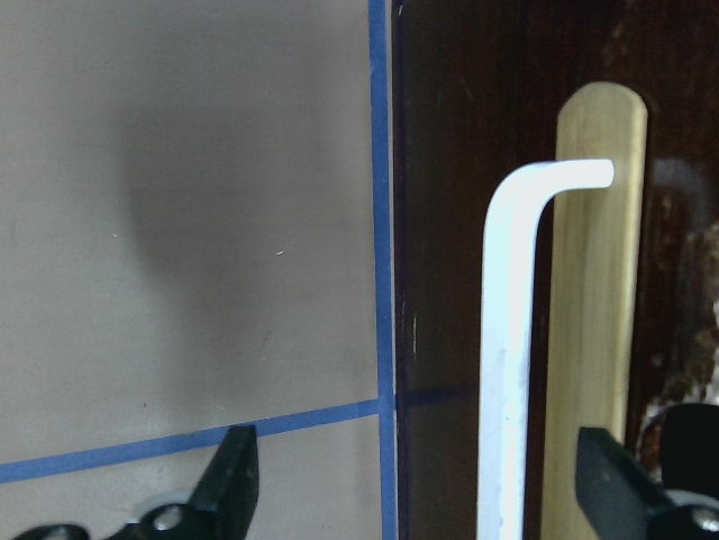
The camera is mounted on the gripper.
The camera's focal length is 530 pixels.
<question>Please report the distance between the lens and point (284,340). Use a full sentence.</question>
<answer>Measured from the camera, point (284,340) is 0.290 meters away.</answer>
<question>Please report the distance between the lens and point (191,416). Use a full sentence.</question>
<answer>Measured from the camera, point (191,416) is 0.281 meters away.</answer>
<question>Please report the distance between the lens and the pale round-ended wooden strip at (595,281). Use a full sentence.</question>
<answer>Measured from the camera, the pale round-ended wooden strip at (595,281) is 0.142 meters away.</answer>
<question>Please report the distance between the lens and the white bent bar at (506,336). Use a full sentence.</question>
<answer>Measured from the camera, the white bent bar at (506,336) is 0.136 meters away.</answer>
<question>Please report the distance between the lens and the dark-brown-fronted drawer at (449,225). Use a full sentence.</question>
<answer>Measured from the camera, the dark-brown-fronted drawer at (449,225) is 0.237 meters away.</answer>
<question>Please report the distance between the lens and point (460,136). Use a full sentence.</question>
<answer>Measured from the camera, point (460,136) is 0.220 meters away.</answer>
